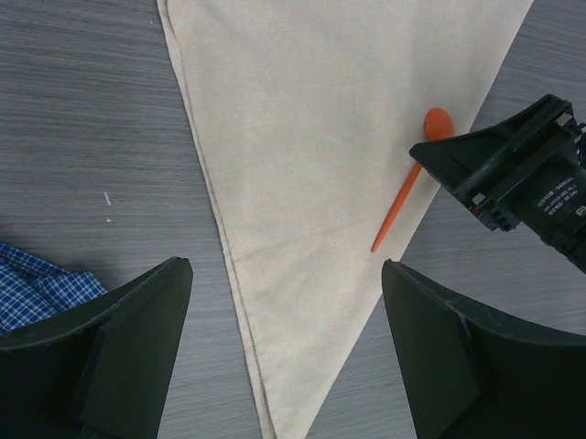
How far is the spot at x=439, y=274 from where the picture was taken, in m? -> 0.425 metres, roughly.
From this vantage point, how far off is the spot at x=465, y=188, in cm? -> Close to 29.7 centimetres.
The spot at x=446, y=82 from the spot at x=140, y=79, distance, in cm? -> The distance is about 31.0 centimetres.
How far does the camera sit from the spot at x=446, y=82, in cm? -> It's about 39.0 centimetres away.
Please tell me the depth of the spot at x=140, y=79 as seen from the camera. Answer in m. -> Depth: 0.288 metres.
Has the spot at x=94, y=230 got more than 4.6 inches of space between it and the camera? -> yep
